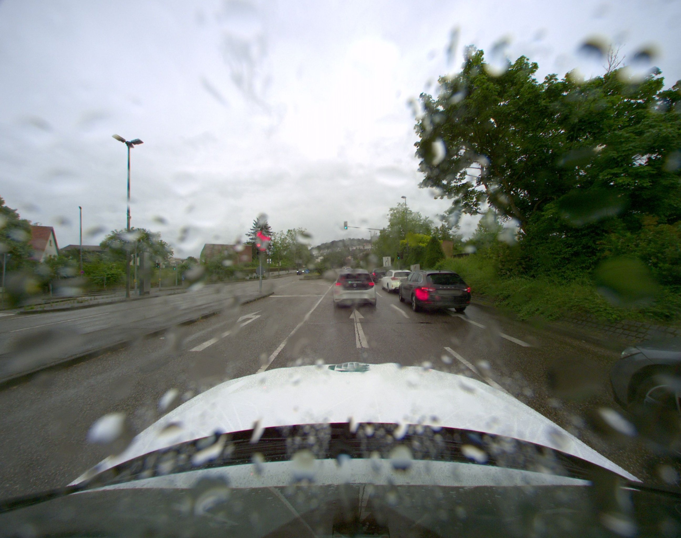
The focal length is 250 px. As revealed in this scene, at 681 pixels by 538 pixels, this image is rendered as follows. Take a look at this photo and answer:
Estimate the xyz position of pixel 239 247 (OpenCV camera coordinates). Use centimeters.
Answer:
(-3262, -621, 7829)

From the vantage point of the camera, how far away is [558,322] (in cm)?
664

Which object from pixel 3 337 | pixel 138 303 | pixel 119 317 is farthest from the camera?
pixel 138 303

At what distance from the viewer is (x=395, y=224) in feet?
177

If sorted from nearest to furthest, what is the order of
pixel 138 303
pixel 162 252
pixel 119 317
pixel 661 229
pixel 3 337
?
pixel 661 229 < pixel 3 337 < pixel 119 317 < pixel 138 303 < pixel 162 252

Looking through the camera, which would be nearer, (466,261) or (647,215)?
(647,215)

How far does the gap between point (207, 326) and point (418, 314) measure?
6.34 m

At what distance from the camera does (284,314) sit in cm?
877

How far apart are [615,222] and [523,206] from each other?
331 centimetres

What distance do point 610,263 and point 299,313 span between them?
9403 millimetres

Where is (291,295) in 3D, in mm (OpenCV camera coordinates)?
(-3148, 1632, 14887)

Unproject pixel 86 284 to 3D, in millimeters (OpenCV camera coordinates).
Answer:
(-31364, 2046, 30816)

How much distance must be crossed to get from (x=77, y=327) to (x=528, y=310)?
1321 centimetres

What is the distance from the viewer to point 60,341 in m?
5.31

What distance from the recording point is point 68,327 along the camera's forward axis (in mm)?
7586

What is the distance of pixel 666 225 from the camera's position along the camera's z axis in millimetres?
6468

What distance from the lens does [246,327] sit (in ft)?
22.3

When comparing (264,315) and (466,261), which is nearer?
(264,315)

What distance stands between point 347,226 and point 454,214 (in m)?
15.5

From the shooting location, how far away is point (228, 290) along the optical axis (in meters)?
20.9

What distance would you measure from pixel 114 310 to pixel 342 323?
9.91 metres

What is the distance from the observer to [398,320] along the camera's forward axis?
7565 mm

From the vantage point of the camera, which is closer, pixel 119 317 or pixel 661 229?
pixel 661 229
